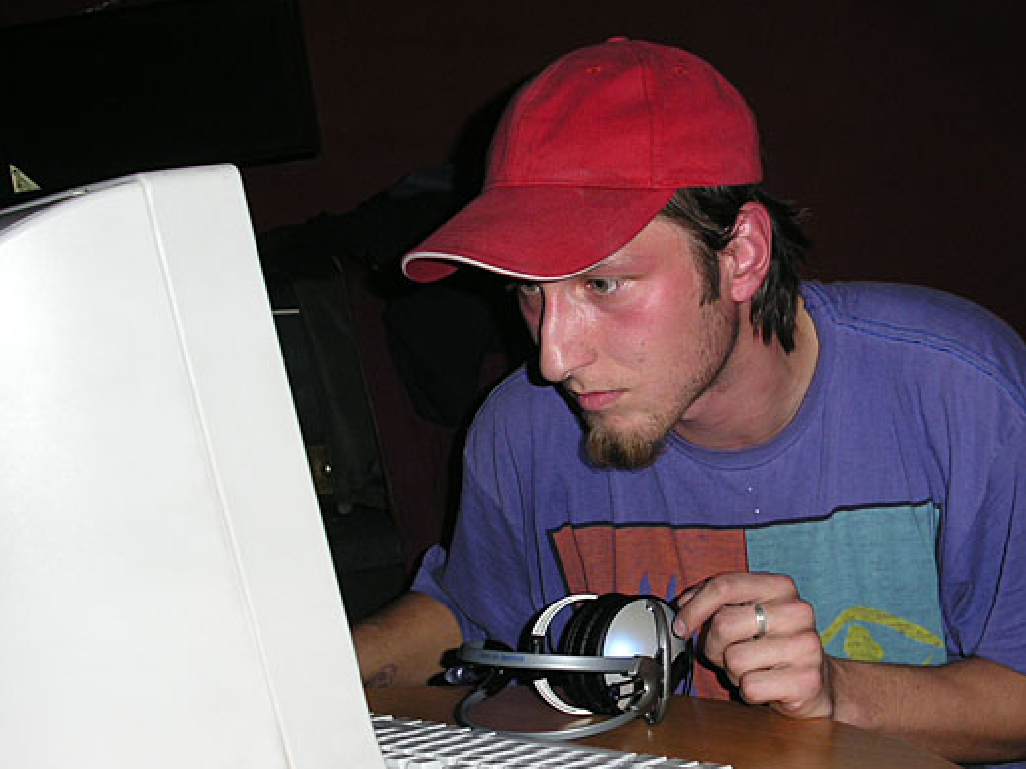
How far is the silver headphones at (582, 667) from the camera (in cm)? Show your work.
Edges: (455, 707), (691, 657)
Physical span: about 17.0 cm
Span in pixels = sqrt((691 - 455)^2 + (707 - 657)^2) = 241 px
Focal length: about 1560 px
Depth = focal length * physical span / span in pixels = 1560 * 17.0 / 241 = 110.0 cm
